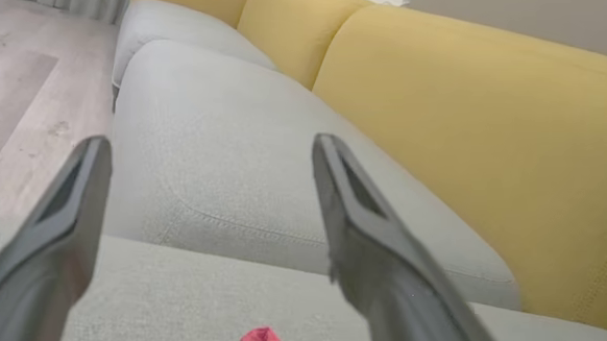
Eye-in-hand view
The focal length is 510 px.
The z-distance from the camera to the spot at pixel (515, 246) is 884 mm.
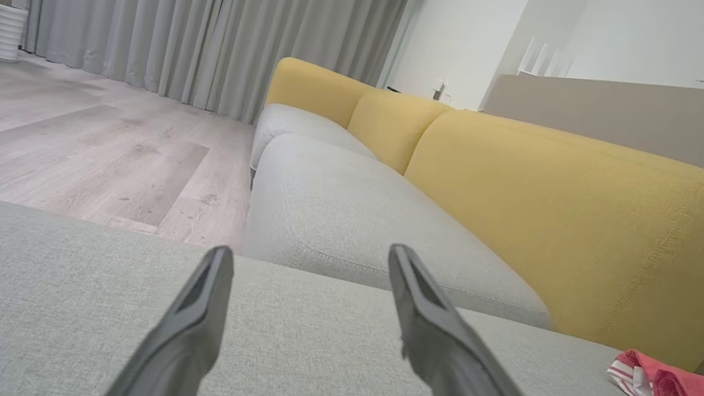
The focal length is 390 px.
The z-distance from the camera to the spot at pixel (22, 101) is 1782 mm.
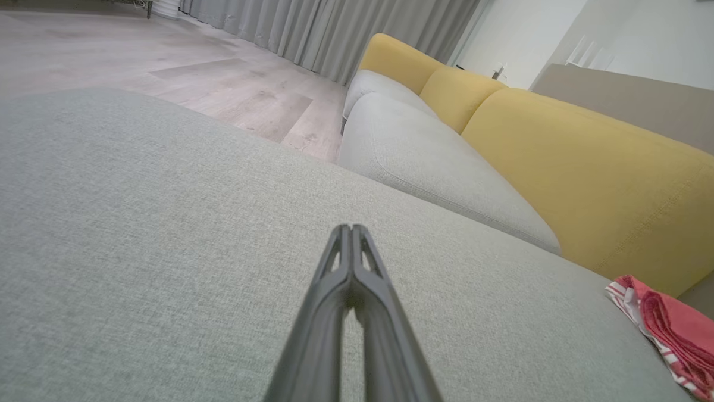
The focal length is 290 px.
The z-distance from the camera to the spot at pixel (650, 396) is 260 mm.
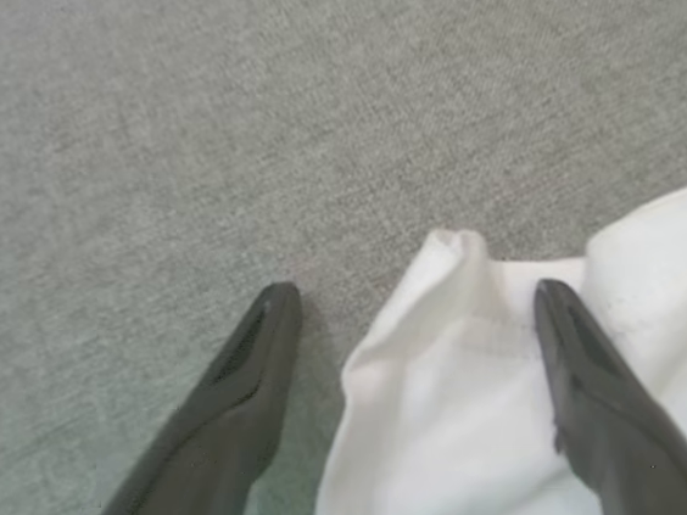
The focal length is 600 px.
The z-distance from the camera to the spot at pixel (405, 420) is 95 mm.
